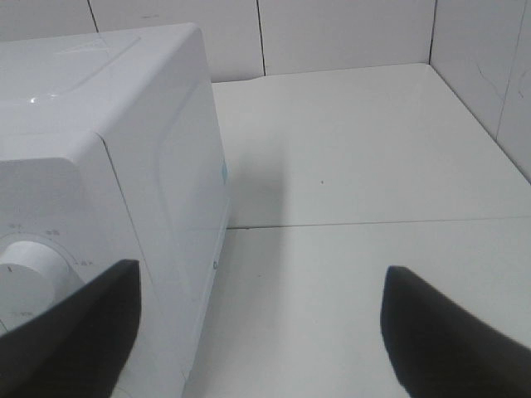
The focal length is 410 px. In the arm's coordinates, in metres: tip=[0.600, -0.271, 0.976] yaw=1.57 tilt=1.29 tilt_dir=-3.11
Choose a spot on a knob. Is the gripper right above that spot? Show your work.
Knob: pixel (34, 271)
Spot straight below the gripper: below the picture
Error right in the picture ≈ -0.127 m
Error up in the picture ≈ 0.073 m
Picture right, in the arm's axes = (cos(yaw), sin(yaw)) = (cos(1.57), sin(1.57)) = (0.001, 1.000)
Picture up, in the arm's axes = (-sin(yaw), cos(yaw)) = (-1.000, 0.001)
Move = error right · picture right + error up · picture up = -0.127 · (0.001, 1.000) + 0.073 · (-1.000, 0.001) = (-0.073, -0.127) m
Target = tip + move = (0.600, -0.271) + (-0.073, -0.127) = (0.527, -0.398) m
Distance to move = √((-0.073)² + (-0.127)²) = 0.146 m
Lined up (within 0.02 m)? 0.146 ≥ 0.02, so no
